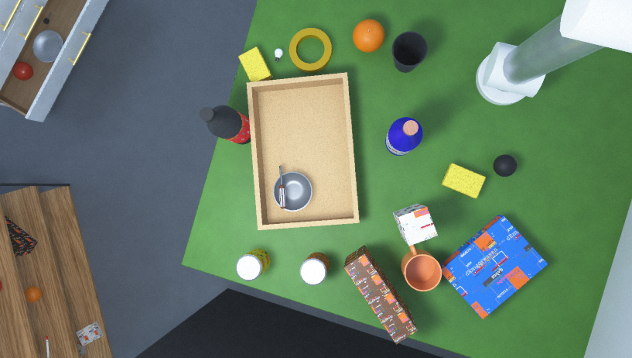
(1) Find which of the box at pixel x=380, y=294 and the bowl at pixel x=294, y=191 lies farther from the camera.
Solution: The bowl is further away.
(2) Is the camera closer to the can at pixel x=253, y=264 than to point x=157, y=70?
Solution: yes
(3) Tell me the distance from the viewpoint to point x=91, y=94. I need it in meters. Round it.
Solution: The depth is 2.1 m.
(4) Looking at this photo, what's the depth of point x=289, y=101? I need it in meters. Round it.
Solution: Around 1.3 m.
(5) Let me know the depth of point x=552, y=122. I need it in meters. Round it.
Solution: Looks like 1.2 m.
